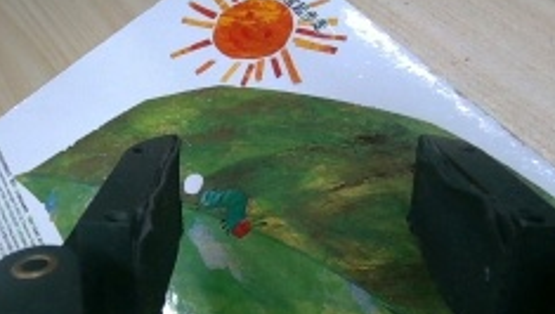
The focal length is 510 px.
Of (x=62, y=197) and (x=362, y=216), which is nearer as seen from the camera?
(x=362, y=216)

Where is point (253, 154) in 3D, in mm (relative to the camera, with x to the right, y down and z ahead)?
(-6, -1, 130)

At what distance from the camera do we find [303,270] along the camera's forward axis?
0.372 feet

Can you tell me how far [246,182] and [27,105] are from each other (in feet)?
0.28

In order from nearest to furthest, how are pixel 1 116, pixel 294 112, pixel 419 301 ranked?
pixel 419 301 < pixel 294 112 < pixel 1 116

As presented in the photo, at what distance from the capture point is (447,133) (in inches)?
4.87

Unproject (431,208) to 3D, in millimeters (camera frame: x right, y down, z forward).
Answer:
(26, 9, 89)

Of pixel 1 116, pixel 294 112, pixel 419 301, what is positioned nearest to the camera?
pixel 419 301

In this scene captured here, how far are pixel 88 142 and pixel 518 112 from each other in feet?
0.39

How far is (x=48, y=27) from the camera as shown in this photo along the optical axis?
0.18 meters

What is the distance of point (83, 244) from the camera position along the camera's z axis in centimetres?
7.0

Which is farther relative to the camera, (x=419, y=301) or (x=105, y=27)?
(x=105, y=27)

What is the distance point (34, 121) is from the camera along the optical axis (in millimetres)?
157

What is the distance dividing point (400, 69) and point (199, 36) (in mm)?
62

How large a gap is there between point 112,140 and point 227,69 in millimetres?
39

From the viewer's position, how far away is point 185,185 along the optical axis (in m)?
0.13

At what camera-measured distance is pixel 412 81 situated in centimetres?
13.7

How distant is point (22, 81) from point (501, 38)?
0.15 meters

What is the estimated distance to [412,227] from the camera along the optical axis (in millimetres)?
114

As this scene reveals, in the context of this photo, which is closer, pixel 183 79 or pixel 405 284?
pixel 405 284

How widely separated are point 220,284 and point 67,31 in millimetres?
110

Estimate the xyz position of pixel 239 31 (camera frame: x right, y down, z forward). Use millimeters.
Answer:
(-12, -38, 155)

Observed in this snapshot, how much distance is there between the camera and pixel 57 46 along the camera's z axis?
0.562 feet
